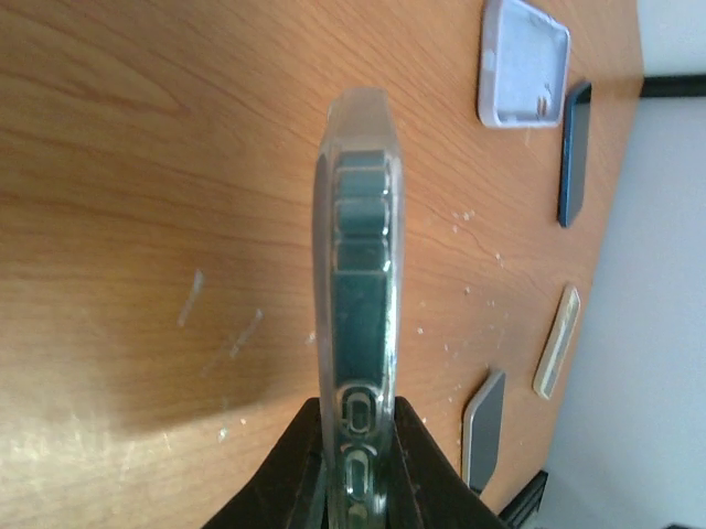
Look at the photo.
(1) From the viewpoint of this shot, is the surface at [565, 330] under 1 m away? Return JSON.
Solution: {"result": true}
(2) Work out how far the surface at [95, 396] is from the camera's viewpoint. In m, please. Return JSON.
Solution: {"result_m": 0.126}
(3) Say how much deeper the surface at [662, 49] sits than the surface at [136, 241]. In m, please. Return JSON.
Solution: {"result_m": 0.541}
